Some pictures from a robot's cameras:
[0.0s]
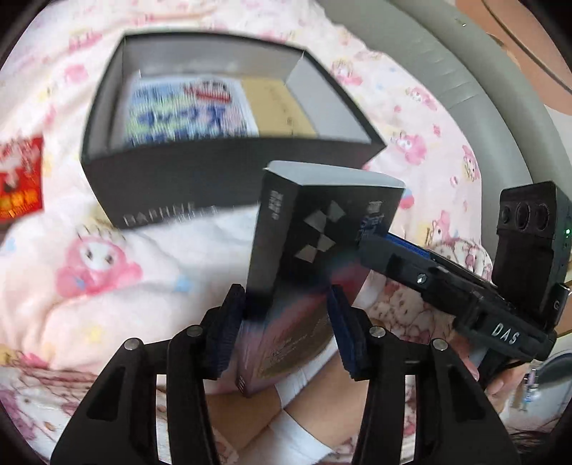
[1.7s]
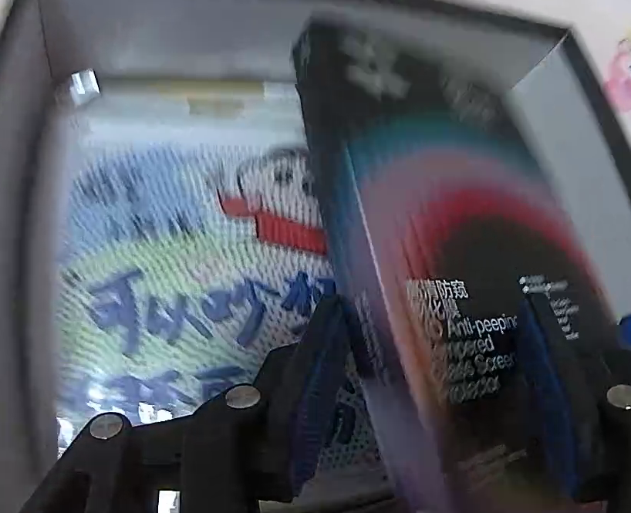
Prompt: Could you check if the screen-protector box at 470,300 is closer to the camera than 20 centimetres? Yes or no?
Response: yes

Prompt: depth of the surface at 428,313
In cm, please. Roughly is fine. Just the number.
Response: 12

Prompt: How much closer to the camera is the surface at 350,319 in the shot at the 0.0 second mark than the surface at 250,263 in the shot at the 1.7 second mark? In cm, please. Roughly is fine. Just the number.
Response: 11

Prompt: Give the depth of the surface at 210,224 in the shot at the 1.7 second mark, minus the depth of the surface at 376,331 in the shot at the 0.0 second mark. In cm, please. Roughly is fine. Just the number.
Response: 12

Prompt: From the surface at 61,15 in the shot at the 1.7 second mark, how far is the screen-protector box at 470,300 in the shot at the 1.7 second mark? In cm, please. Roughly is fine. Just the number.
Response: 19

